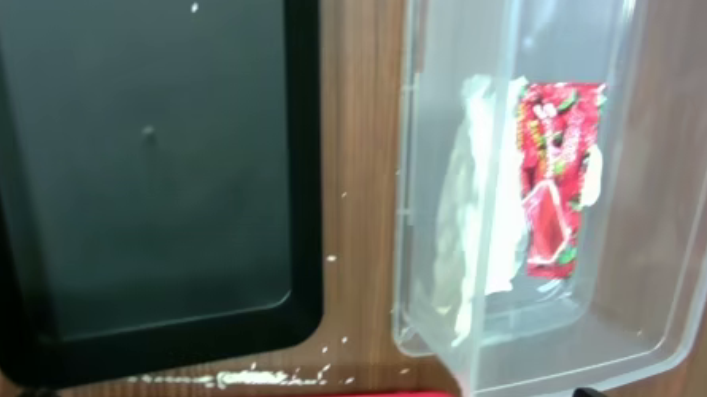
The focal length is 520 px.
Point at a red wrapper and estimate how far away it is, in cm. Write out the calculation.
Position in the image: (560, 105)
Edge pixels: (532, 275), (563, 82)
Size in pixels = sqrt((563 - 532)**2 + (275 - 82)**2) = 195 px
Actual size ~ 12.9 cm
Depth = focal length * actual size / size in pixels = 520 * 12.9 / 195 = 34.4 cm
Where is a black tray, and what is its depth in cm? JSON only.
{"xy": [121, 67], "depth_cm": 28.2}
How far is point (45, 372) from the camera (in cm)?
29.9
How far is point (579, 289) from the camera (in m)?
0.439
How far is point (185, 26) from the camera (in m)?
0.285
